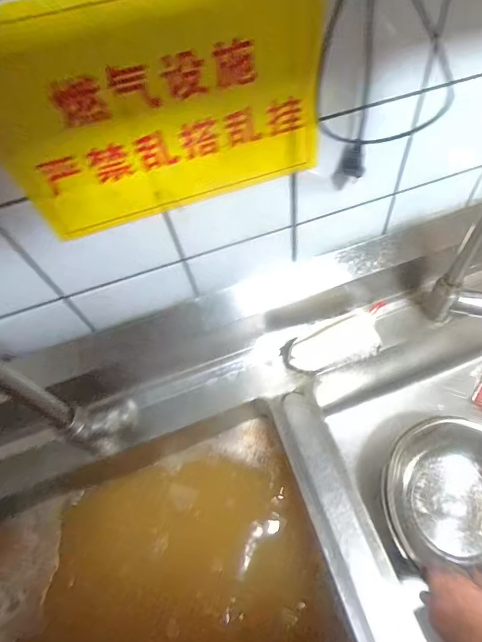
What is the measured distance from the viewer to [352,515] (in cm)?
52.1

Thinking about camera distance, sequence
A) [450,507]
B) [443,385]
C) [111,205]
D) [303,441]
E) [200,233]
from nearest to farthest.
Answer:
1. [111,205]
2. [200,233]
3. [303,441]
4. [450,507]
5. [443,385]

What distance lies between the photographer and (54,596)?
0.622m

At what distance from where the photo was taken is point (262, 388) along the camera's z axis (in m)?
0.662

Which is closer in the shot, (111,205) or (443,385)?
(111,205)

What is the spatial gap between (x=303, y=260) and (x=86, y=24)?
0.390m

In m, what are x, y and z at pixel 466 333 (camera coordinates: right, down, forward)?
(0.485, 0.025, 0.819)

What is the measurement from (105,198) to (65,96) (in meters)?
0.107

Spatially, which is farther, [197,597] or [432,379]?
[432,379]

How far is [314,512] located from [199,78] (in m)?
0.505

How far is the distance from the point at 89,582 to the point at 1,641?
113mm

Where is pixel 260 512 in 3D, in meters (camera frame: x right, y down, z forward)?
(0.033, 0.286, 0.635)

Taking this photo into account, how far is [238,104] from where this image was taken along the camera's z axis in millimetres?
345

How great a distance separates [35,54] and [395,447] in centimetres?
70.3

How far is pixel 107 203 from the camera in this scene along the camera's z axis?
1.302 feet

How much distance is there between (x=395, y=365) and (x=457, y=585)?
35.5 centimetres

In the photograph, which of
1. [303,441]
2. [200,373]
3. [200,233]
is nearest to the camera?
[200,233]

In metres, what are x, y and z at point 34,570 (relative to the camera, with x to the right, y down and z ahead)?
(-0.287, 0.345, 0.623)

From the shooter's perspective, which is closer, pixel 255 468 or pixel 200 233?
pixel 200 233

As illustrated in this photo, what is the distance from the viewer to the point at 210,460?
675mm

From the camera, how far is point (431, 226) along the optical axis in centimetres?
57.3

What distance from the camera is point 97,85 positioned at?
11.81 inches

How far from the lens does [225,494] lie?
658 mm
